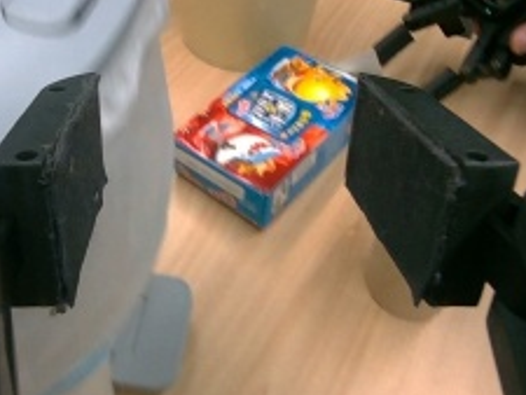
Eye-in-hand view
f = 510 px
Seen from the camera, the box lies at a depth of 39 centimeters.
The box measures 10 centimeters across.
